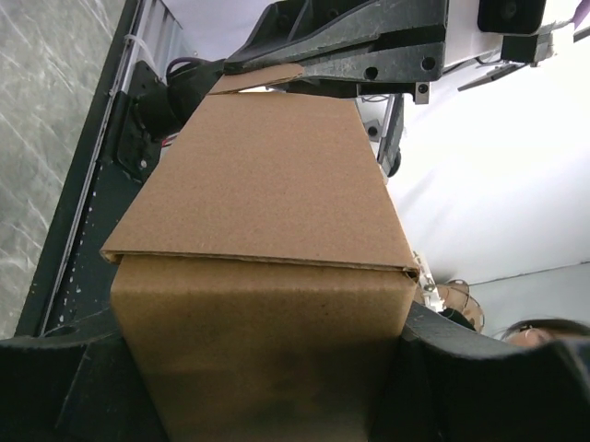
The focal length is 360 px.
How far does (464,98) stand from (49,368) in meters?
1.178

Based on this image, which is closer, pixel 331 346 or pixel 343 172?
pixel 331 346

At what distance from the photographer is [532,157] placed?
128.7 cm

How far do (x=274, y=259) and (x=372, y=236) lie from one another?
0.070 ft

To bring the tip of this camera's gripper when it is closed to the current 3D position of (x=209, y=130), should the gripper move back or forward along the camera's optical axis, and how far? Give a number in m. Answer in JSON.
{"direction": "back", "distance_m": 0.035}

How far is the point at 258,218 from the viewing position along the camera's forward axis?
0.076m

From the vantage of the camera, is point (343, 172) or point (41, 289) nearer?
point (343, 172)

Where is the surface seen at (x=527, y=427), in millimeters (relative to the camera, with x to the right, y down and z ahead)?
(26, 23, 40)

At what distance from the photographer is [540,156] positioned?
4.203 ft

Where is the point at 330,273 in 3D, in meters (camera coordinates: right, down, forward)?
(0.007, 0.009, 0.067)

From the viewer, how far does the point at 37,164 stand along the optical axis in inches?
13.79

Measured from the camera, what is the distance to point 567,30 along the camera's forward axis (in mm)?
184

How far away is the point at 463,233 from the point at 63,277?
5.564 ft

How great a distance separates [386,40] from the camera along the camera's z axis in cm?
19.3

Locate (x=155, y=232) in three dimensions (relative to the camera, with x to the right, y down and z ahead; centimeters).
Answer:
(-2.7, 0.2, 7.0)

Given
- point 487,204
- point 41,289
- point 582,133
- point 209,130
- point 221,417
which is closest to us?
point 221,417

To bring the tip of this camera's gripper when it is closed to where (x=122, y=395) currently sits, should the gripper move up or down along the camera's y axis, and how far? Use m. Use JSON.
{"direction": "down", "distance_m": 0.017}

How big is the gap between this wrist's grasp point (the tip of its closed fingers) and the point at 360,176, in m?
0.067

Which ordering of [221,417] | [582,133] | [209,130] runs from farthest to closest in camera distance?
1. [582,133]
2. [209,130]
3. [221,417]

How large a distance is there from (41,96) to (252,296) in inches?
16.83

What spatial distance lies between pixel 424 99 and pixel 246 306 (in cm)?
21.0

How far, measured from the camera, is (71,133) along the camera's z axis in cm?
39.8

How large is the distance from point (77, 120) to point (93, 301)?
20.8 centimetres

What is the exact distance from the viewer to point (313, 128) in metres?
0.119

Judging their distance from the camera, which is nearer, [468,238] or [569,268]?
[468,238]

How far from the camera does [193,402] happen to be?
0.083m

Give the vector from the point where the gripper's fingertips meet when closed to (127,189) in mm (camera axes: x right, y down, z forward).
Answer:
(-206, -61, 309)
